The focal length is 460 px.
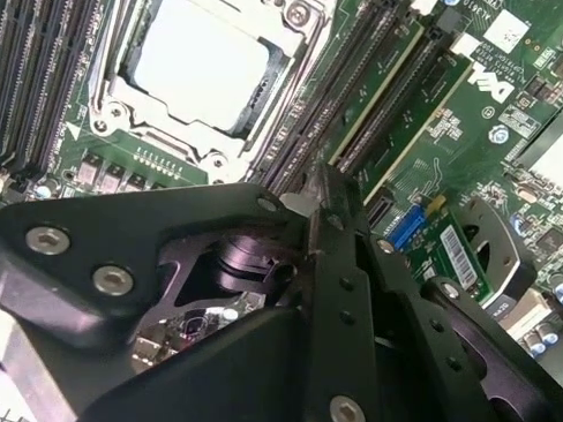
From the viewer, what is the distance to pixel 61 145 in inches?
8.12

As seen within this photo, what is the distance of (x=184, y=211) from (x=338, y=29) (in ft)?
0.358

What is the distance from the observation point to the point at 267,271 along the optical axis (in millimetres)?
118

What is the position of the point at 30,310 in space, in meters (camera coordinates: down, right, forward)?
(0.015, -0.038, 0.070)

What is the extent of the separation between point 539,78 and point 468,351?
0.123m

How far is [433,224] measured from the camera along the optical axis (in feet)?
0.638

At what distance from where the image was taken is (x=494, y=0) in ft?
0.538

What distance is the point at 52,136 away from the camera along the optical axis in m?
0.203

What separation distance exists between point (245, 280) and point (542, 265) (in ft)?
0.595

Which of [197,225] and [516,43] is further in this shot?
[516,43]

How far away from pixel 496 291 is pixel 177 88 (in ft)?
0.457

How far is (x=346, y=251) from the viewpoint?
11.5 centimetres

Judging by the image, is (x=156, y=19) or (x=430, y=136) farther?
(x=430, y=136)

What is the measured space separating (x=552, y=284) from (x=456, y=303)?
147mm

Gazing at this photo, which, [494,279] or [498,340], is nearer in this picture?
[498,340]

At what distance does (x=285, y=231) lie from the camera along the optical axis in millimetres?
123

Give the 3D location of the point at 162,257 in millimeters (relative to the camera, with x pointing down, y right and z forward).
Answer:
(9, -23, 91)

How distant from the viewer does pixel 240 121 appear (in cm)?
18.9

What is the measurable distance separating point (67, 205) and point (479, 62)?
6.26 inches

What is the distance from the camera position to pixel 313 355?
0.072 meters

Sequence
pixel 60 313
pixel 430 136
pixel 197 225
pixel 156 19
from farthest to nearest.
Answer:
pixel 430 136 > pixel 156 19 > pixel 197 225 > pixel 60 313

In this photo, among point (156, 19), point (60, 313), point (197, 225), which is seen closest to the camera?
point (60, 313)

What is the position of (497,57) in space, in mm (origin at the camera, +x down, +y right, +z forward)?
(-60, 84, 174)
